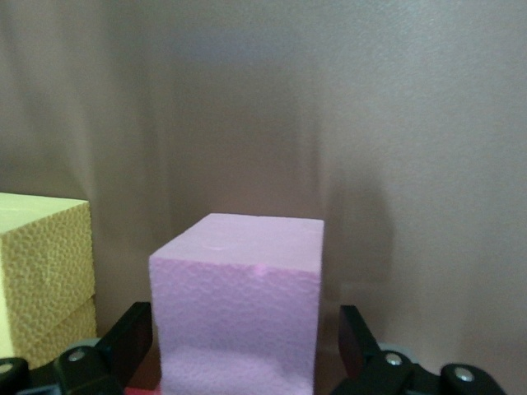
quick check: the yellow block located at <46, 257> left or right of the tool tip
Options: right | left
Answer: left
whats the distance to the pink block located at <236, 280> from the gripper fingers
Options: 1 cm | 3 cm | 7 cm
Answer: 7 cm
